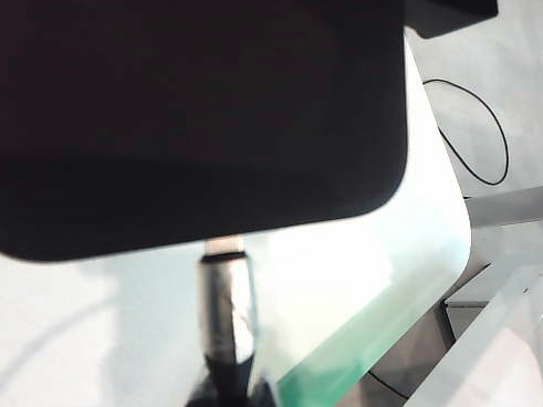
Prompt: Please report the distance between the lens and pixel (9, 226). Give it in centimeters. Use a full sentence.
Response: The z-distance from the camera to pixel (9, 226) is 7.1 cm.

Prompt: Is it the case that pixel (192, 55) is closer to the camera than pixel (440, 74)? Write 1 for yes and 0 for no.
Response: 1

Prompt: What's the depth to pixel (117, 80)? Give it in centimeters. Use a full sentence.
Response: In this image, the depth of pixel (117, 80) is roughly 7.4 cm.

Prompt: What's the depth of pixel (17, 268) in this frame? Give it in centimeters. Use a full sentence.
Response: The camera sees pixel (17, 268) at a depth of 19.8 cm.

Prompt: Along the viewing direction, how far away is pixel (340, 21)? Give it in centimeters. Use a full sentence.
Response: The camera's distance to pixel (340, 21) comes out to 8.9 cm.

